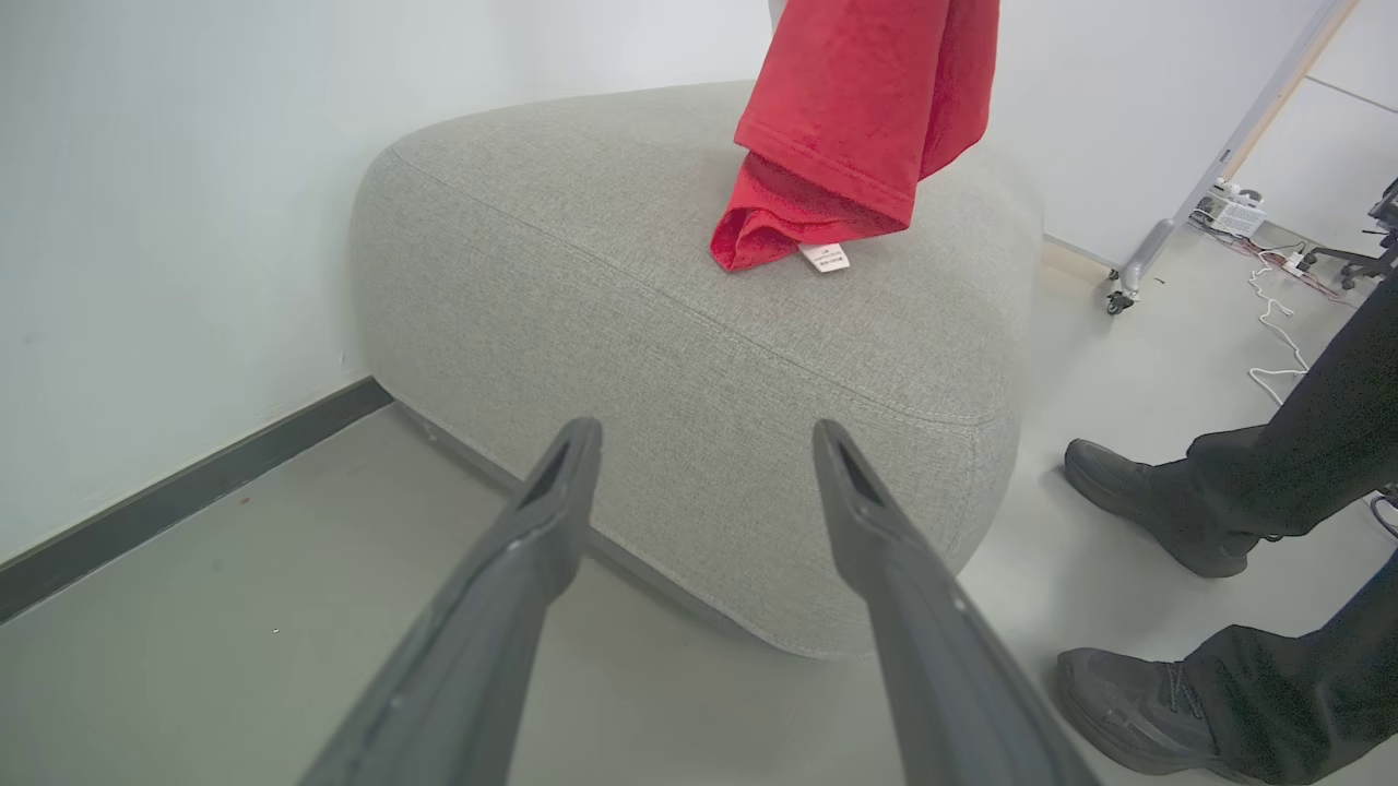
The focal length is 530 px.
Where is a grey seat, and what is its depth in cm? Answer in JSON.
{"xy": [699, 326], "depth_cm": 33.5}
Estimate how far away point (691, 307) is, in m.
0.34
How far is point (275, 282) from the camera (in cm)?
45.3
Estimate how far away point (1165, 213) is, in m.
1.29
